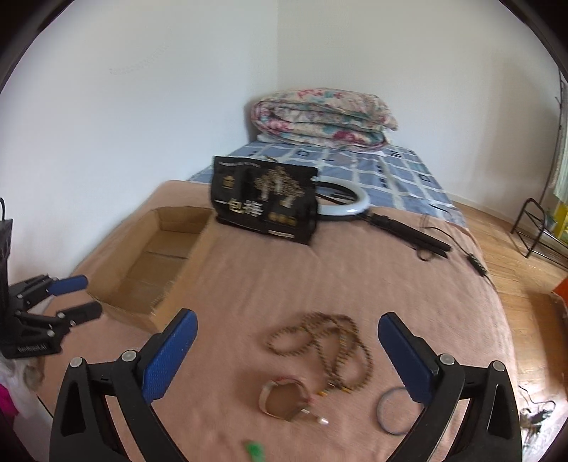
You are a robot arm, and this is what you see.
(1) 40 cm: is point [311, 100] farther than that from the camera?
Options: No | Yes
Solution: Yes
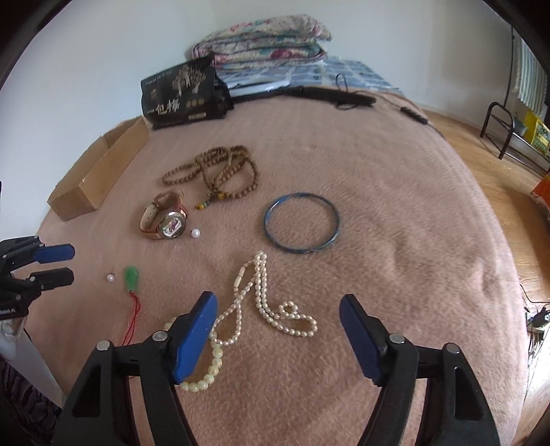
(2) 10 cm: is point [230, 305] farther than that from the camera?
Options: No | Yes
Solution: Yes
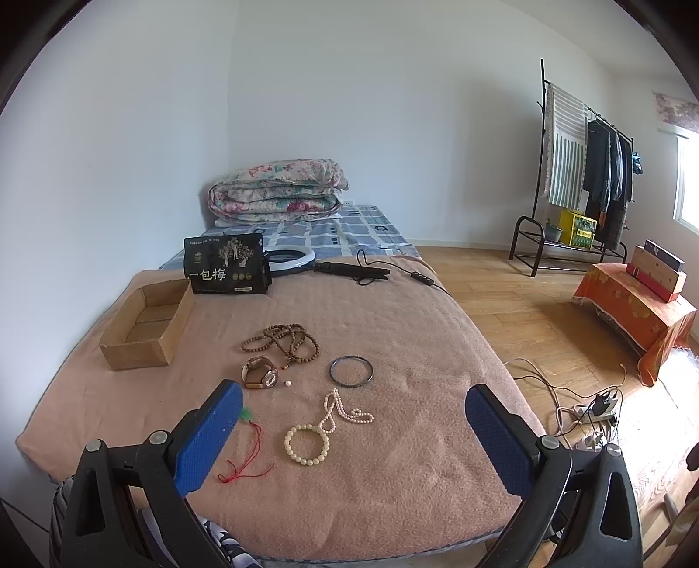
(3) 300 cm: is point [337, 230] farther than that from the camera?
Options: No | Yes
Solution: No
